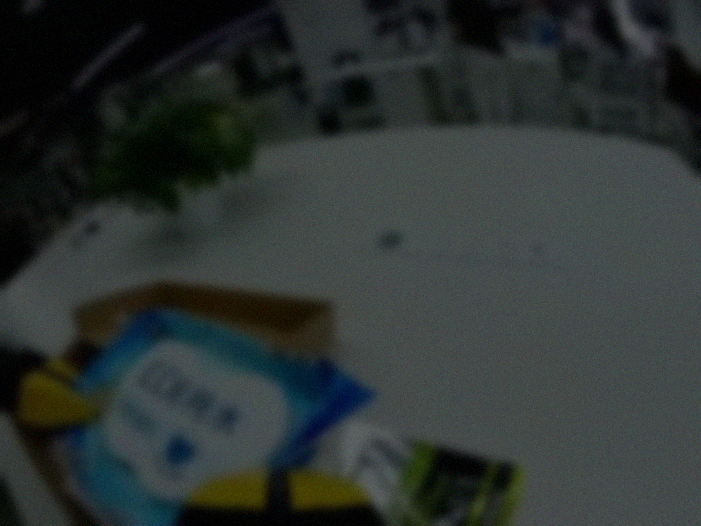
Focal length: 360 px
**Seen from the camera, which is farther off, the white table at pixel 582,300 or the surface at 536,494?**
white table at pixel 582,300

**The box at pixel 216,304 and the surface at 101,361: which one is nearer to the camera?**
surface at 101,361

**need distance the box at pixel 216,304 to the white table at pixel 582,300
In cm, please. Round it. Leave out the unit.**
45

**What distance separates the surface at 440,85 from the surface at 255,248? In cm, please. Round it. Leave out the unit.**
303

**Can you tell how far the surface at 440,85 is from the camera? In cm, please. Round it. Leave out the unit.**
293

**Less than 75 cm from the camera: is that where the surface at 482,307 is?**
yep

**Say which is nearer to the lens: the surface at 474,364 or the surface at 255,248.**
surface at 474,364

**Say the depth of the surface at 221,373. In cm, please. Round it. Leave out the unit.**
15

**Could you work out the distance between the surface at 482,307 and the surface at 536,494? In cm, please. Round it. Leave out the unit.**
21

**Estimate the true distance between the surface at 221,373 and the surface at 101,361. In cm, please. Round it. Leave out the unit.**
9

